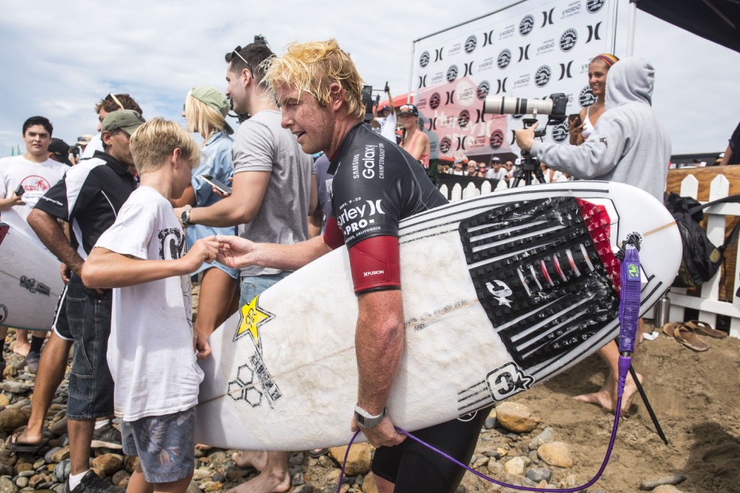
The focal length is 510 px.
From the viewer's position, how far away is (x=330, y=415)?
181 cm

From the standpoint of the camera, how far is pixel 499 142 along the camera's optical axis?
8.64 m

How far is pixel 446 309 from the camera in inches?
62.3

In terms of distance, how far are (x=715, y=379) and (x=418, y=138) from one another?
350 centimetres

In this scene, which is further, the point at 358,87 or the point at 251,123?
the point at 251,123

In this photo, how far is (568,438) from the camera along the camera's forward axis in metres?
3.05

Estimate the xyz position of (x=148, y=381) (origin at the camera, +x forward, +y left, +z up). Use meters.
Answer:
(1.82, 0.80, -0.49)

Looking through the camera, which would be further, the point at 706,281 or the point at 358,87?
the point at 706,281

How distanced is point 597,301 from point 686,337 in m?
2.68

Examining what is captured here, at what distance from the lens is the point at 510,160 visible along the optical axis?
8.97 m

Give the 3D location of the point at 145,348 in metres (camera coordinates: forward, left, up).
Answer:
(1.84, 0.82, -0.37)

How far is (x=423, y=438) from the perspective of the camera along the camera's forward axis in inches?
65.4

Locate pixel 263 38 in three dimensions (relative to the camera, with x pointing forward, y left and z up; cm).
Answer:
(289, 60, 118)

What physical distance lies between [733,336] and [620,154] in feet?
5.67

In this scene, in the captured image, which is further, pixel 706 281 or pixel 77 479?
pixel 706 281

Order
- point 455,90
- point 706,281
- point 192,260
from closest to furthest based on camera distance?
point 192,260 < point 706,281 < point 455,90

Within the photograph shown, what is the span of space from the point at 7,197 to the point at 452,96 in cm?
745

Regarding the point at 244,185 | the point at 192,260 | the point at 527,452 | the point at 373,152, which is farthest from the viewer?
the point at 527,452

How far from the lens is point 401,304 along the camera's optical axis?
1375 millimetres

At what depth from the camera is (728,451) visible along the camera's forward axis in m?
2.70

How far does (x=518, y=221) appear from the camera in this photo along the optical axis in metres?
1.56

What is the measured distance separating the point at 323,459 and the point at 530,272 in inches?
80.6

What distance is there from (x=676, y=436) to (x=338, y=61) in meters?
2.79
